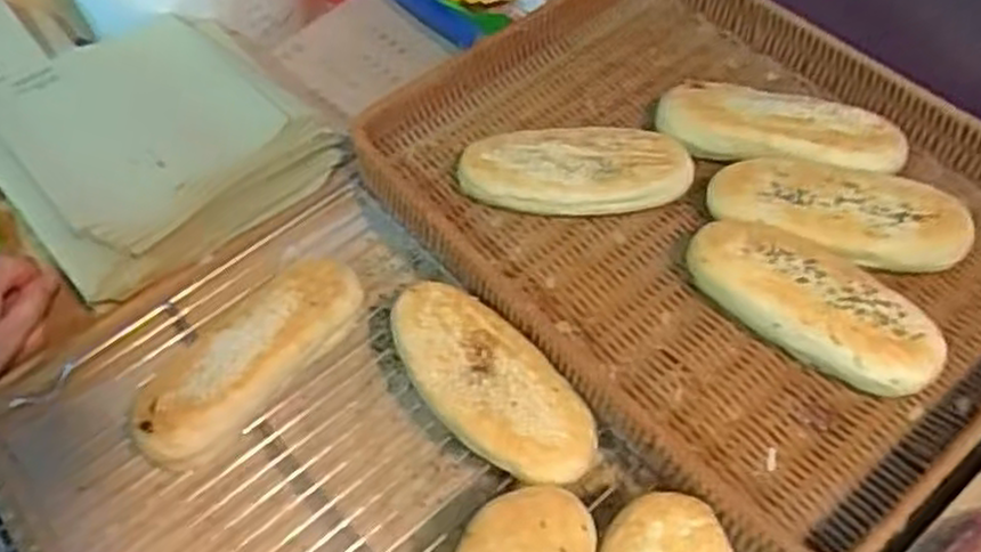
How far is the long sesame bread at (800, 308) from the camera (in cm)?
50.4
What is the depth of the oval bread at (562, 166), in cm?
57.6
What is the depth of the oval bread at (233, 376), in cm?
51.5
